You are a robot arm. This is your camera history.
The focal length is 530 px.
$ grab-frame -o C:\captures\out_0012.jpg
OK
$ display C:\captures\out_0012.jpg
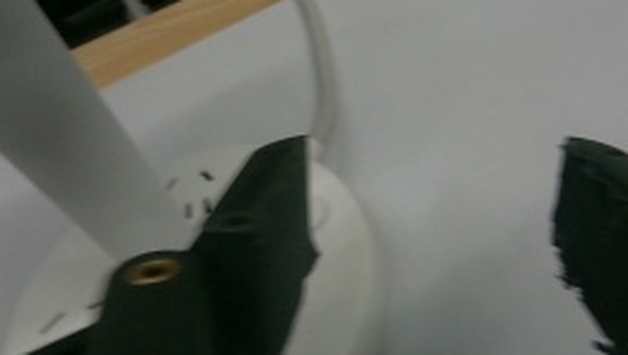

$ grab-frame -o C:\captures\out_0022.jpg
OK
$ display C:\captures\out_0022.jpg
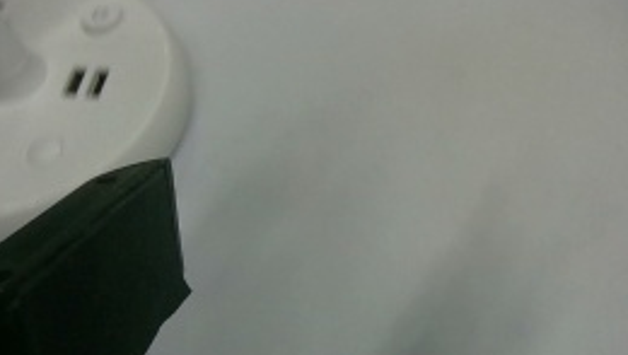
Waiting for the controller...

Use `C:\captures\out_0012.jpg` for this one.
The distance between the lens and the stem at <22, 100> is 10.6 centimeters.
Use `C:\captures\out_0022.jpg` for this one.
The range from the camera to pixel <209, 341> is 18.9 centimeters.
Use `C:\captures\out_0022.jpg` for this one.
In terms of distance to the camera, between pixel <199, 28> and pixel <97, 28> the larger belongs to pixel <199, 28>.
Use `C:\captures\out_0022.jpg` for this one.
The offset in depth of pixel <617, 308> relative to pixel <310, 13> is -7.8 centimeters.
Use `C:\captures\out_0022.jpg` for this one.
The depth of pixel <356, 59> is 24.3 centimeters.
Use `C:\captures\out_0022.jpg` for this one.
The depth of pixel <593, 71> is 23.1 centimeters.
